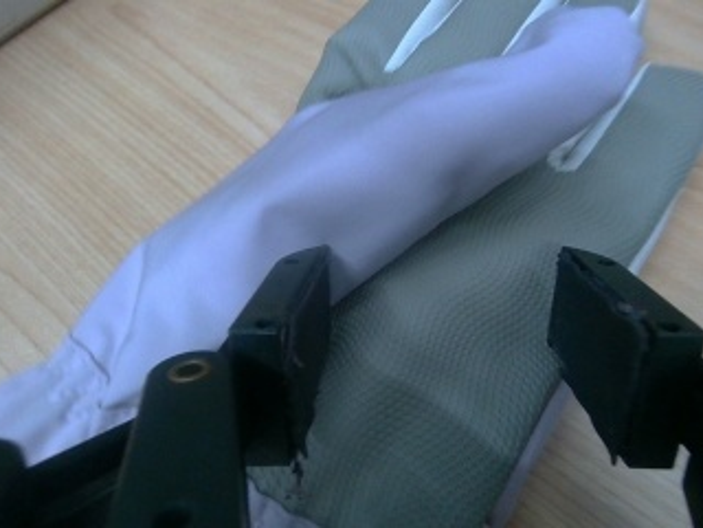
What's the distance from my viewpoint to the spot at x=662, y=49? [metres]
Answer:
0.156 metres
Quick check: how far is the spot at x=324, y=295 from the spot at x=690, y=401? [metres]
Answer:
0.061 metres
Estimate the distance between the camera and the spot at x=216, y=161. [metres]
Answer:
0.163 metres
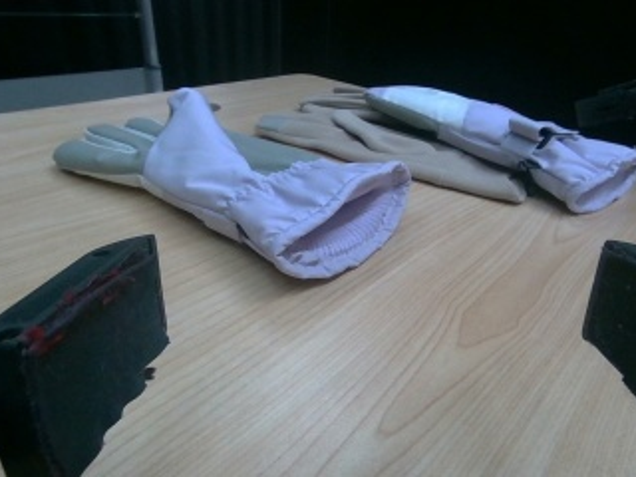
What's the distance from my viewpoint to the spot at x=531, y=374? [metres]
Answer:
0.172 metres
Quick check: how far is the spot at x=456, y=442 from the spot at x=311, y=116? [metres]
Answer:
0.347 metres
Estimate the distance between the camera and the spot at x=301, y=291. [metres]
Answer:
0.212 metres
